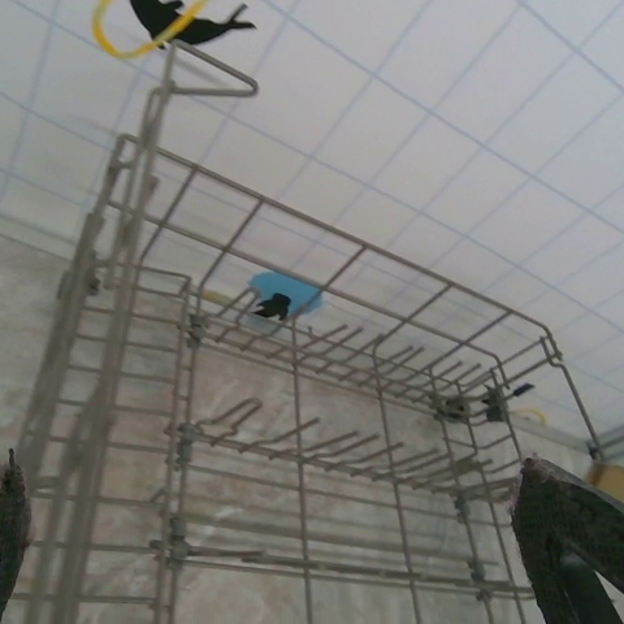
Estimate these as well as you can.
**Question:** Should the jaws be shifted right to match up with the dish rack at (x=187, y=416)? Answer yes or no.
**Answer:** No.

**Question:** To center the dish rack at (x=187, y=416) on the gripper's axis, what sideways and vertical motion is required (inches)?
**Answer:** Left by 2.8 inches / down by 8.4 inches.

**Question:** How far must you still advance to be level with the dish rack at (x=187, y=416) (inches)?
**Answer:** 11.3 inches.

